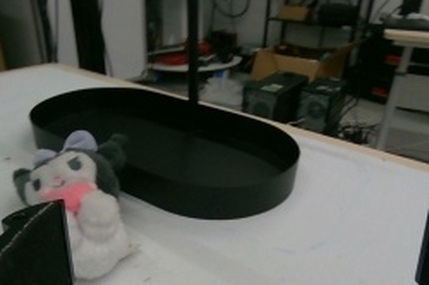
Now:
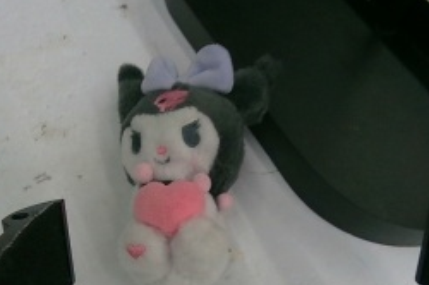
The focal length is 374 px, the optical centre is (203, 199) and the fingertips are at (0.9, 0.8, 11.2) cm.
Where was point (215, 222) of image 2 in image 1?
[105, 196]
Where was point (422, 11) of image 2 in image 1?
[208, 112]
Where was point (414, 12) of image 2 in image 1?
[203, 115]
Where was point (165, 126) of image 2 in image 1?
[55, 165]
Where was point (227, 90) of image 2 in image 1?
[94, 149]
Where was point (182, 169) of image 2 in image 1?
[74, 181]
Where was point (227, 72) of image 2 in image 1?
[91, 141]
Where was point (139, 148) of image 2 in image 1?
[40, 186]
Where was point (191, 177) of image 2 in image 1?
[81, 183]
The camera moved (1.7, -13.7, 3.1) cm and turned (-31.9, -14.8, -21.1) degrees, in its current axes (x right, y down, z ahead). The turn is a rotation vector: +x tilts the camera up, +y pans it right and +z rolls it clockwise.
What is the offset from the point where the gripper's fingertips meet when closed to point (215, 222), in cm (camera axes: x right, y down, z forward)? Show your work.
In image 1: (105, 196)
Lens distortion: small
Corrected for the turn = (105, 196) rotated by (31.9, 14.8, 21.1) degrees = (247, -55)
Shift in y = -55 - 222 = -277 px
Pixels from centre = -55 - 199 = -254 px
Depth = (focal length × move down - pixels from centre × move ahead) / shift = (374 × (-13.7) - (-254) × 3.1) / (-277) = (-5123.8 - (-787.4)) / (-277) = -4336.4 / (-277) = 15.7 cm
Right of the camera = (x - centre x) × depth / focal length = (215 - 203) × 15.7 / 374 = 0.5 cm
Down from the camera = (y - centre y) × depth / focal length = (222 - 199) × 15.7 / 374 = 1.0 cm
From the fingertips = (right, down, depth) - fingertips = (0.5, 1.0, 15.7) - (0.9, 0.8, 11.2) = (-0.4, 0.2, 4.5) cm
Between the fingers? no
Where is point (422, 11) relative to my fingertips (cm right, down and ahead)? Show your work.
In image 1: (208, 112)
Lens distortion: small
Corrected for the turn = (208, 112) rotated by (31.9, 14.8, 21.1) degrees = (426, -150)
Shift in y = -150 - 11 = -161 px
Pixels from centre = -150 - 199 = -349 px
Depth = (focal length × move down - pixels from centre × move ahead) / shift = (374 × (-13.7) - (-349) × 3.1) / (-161) = (-5123.8 - (-1081.9)) / (-161) = -4041.9 / (-161) = 25.1 cm
Right of the camera ≈ 14.9 cm
Down from the camera ≈ -12.8 cm
From the fingertips = (right, down, depth) - fingertips = (14.9, -12.8, 25.1) - (0.9, 0.8, 11.2) = (14.0, -13.6, 13.9) cm
Between the fingers? no
